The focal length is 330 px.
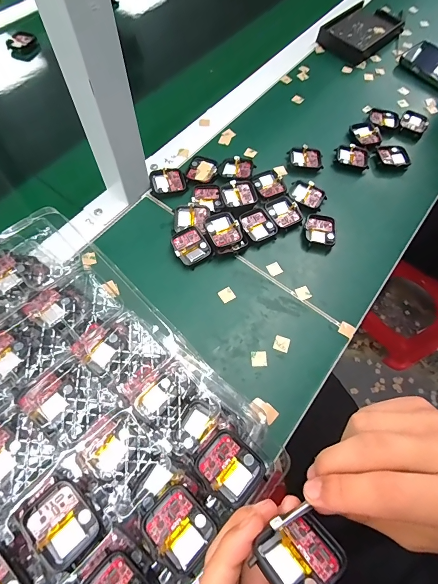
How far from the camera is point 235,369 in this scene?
333 millimetres

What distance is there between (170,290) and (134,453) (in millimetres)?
178

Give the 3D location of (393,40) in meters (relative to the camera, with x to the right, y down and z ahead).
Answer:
(0.310, -0.446, 0.586)

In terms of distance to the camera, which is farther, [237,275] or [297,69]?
[297,69]

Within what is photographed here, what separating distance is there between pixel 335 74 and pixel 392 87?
9.4 centimetres

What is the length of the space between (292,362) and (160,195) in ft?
0.844

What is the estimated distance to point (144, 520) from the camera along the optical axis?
0.217 metres

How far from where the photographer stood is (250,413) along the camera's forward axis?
0.259 metres

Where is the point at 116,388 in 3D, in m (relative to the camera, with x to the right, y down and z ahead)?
(-0.078, 0.073, 0.251)

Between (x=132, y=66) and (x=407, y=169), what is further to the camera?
(x=132, y=66)

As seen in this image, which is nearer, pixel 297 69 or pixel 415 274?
pixel 297 69

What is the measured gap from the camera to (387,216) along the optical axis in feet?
1.412

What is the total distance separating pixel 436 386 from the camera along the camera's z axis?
1088 millimetres

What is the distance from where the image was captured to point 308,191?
0.426 m

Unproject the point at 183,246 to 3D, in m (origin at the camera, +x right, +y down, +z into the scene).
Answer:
(-0.040, -0.053, 0.379)

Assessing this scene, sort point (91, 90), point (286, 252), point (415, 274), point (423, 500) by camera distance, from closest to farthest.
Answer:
point (423, 500) → point (91, 90) → point (286, 252) → point (415, 274)

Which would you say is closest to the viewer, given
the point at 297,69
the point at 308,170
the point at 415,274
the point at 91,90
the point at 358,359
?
the point at 91,90

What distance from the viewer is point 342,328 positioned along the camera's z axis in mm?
357

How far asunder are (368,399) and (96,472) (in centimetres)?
101.0

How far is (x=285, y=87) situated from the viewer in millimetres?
525

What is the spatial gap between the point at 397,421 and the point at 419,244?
2.194ft

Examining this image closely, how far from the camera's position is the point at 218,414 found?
255mm

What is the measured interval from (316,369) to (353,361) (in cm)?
85.2
